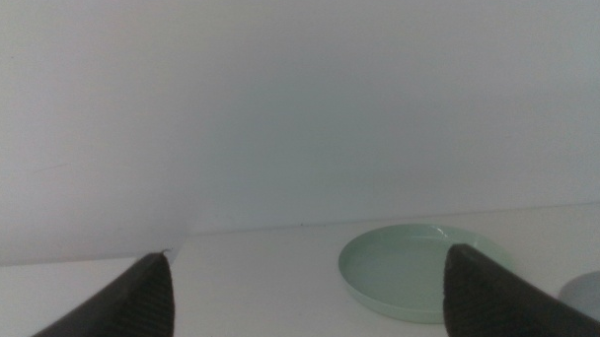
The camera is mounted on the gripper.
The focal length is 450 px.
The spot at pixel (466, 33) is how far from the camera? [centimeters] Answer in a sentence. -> The camera is 57.4 cm from the spot at pixel (466, 33).
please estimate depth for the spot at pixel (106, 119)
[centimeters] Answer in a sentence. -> It's 60.8 cm away.
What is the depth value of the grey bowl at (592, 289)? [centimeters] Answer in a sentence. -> It's 45.1 cm away.
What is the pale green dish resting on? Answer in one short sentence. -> The pale green dish is on a white surface.
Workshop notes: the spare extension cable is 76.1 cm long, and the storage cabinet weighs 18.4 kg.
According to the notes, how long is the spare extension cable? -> 76.1 cm
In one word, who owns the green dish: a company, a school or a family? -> Unknown
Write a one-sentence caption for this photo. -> A pale green dish and part of a grey round object sit on a white surface in front of a plain wall, with dark gripper fingers in the foreground.
